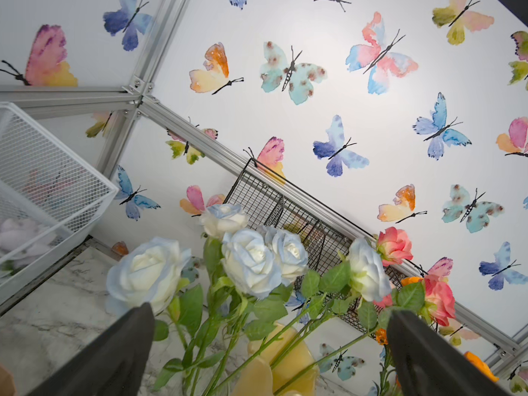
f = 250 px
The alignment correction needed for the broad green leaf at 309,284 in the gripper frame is 2.4 in right and 8.6 in down.
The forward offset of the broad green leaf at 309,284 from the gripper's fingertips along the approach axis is 8.2 in.
